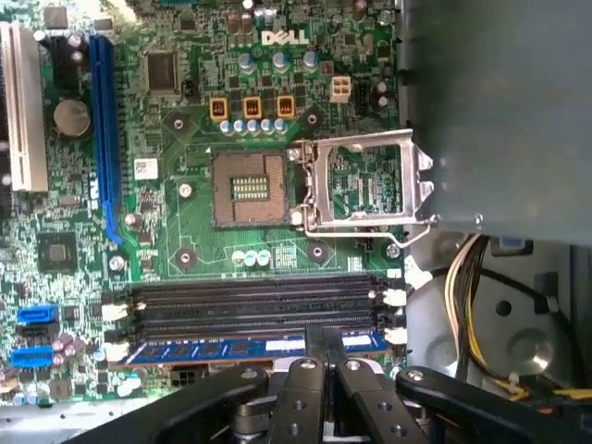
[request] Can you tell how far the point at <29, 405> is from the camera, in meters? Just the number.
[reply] 0.217
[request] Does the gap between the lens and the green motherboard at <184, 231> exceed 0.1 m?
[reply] yes
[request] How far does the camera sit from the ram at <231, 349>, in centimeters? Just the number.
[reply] 18.9
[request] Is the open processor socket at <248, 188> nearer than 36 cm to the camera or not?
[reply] yes
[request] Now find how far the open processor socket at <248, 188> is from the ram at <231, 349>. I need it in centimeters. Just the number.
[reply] 8.7
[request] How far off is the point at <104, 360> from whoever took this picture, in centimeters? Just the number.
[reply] 20.8
